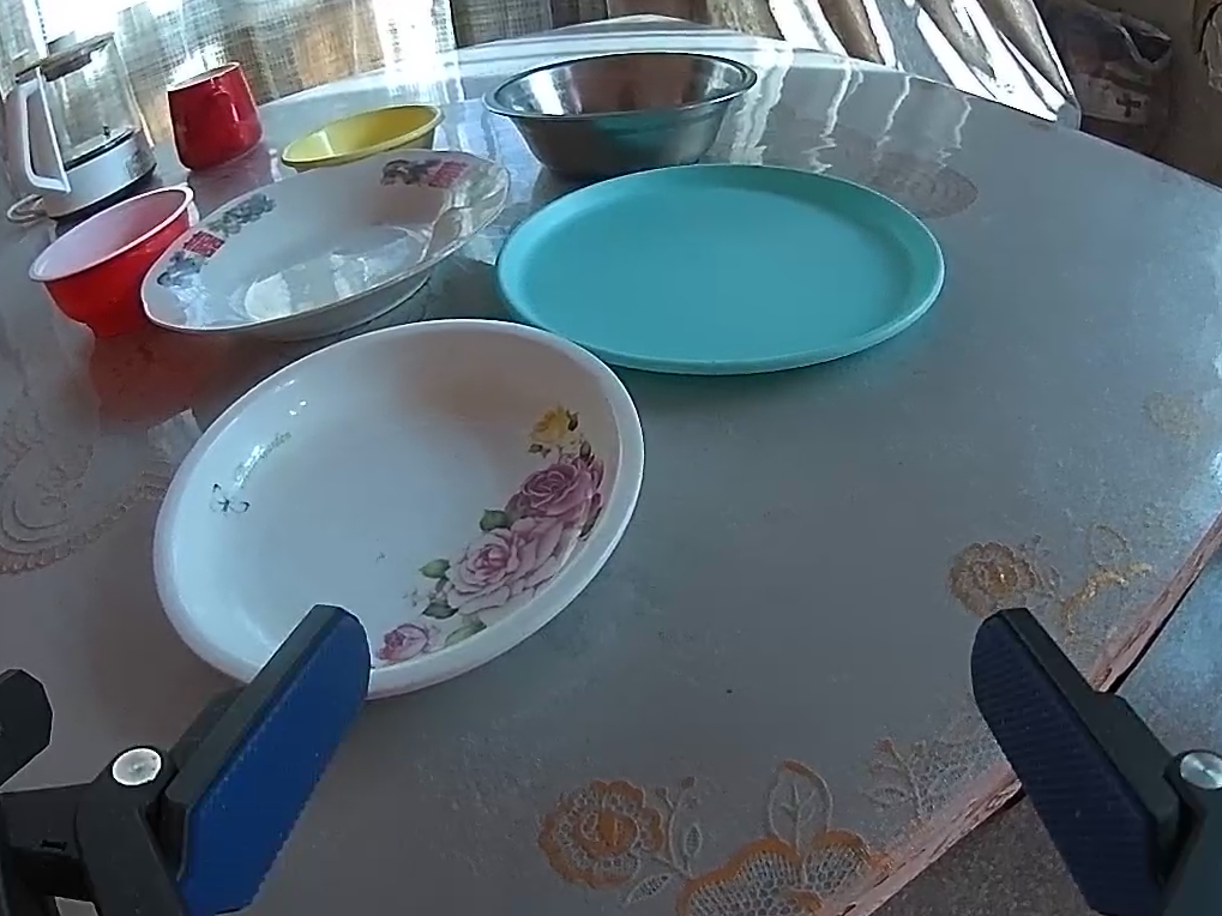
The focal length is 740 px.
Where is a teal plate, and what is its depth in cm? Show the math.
Location: (722, 263)
Edge pixels: (495, 269), (945, 269)
Size in pixels = 945 - 495 = 450 px
True size ~ 20.2 cm
Depth = focal length * true size / size in pixels = 740 * 20.2 / 450 = 33.2 cm
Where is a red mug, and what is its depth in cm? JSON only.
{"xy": [215, 113], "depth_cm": 55.2}
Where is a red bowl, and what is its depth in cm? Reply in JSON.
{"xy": [110, 263], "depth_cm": 30.1}
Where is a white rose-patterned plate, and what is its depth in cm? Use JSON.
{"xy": [374, 478], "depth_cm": 22.6}
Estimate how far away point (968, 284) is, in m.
0.321
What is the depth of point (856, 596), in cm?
19.1
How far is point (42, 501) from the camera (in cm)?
23.0
